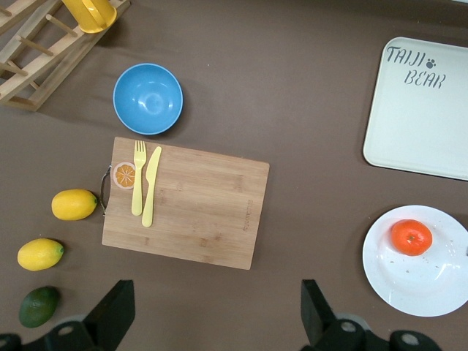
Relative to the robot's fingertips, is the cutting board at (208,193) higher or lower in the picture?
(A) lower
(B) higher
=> B
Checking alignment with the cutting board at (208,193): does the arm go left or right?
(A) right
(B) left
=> B
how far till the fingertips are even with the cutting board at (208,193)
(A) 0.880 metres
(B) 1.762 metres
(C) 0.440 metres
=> C
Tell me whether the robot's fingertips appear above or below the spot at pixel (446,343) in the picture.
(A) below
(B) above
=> B
